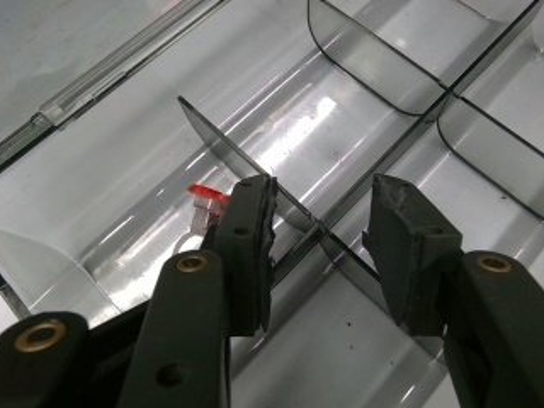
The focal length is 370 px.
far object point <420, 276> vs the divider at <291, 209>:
The divider at <291, 209>
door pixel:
Not visible
